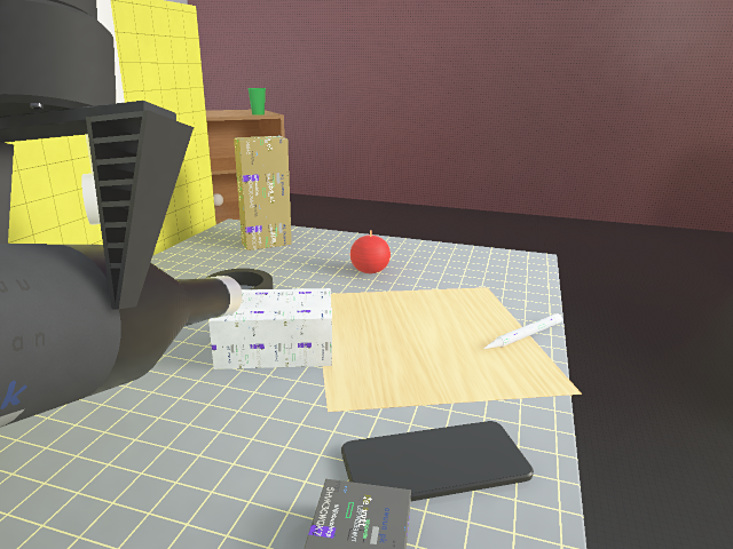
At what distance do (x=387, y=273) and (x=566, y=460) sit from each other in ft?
1.552

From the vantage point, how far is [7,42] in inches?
8.42

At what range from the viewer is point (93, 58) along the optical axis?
0.768 ft

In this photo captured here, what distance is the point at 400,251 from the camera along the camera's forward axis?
3.297 feet

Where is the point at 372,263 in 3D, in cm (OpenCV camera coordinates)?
(1.0, -1.8, 86.0)

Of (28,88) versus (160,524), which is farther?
(160,524)

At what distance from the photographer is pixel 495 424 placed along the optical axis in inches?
20.09

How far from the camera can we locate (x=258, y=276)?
2.691ft

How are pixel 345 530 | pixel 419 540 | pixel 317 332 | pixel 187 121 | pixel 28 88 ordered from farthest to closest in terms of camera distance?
pixel 187 121 → pixel 317 332 → pixel 419 540 → pixel 345 530 → pixel 28 88

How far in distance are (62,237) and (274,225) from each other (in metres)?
0.351

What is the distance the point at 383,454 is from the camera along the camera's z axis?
46.9 centimetres

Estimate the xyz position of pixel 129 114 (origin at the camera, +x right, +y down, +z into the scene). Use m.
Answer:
(-0.097, -0.065, 0.214)

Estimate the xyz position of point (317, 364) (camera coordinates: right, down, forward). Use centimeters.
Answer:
(-5.7, 10.6, 61.5)

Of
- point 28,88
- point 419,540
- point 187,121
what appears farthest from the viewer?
point 187,121

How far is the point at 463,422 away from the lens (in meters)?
0.526

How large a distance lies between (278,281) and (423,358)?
315 millimetres

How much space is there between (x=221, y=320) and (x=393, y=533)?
0.311 metres

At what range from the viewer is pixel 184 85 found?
104.5 cm

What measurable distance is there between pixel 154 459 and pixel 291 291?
25.9 centimetres

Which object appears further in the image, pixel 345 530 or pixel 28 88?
pixel 345 530

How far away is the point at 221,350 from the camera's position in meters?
0.598

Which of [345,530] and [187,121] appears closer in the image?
[345,530]

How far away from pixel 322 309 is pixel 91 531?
0.309 metres
